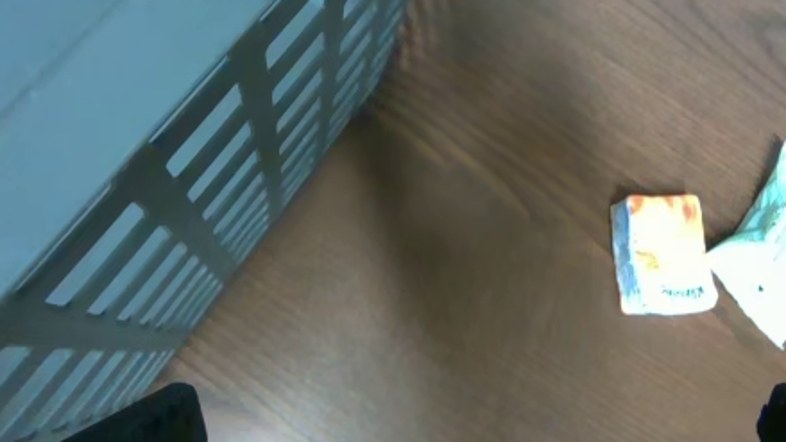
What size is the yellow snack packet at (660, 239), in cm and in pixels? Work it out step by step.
Real size ≈ 7.4 cm
Opposite edges: (654, 198), (671, 314)
Apparent size = sqrt((671 - 654)^2 + (314 - 198)^2) = 117 px
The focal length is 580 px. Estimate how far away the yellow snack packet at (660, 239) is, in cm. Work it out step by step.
Depth = focal length * real size / apparent size = 580 * 7.4 / 117 = 36.7 cm
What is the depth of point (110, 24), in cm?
8.3
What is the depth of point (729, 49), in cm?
45.9
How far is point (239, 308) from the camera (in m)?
0.327
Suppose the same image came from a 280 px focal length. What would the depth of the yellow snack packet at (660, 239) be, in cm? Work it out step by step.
Depth = focal length * real size / apparent size = 280 * 7.4 / 117 = 17.7 cm
